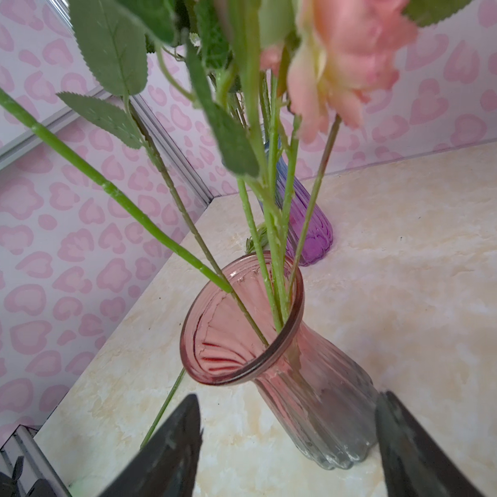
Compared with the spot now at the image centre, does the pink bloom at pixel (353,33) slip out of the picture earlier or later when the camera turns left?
earlier
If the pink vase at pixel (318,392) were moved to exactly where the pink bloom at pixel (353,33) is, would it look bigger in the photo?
yes
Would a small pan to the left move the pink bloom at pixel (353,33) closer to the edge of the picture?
yes
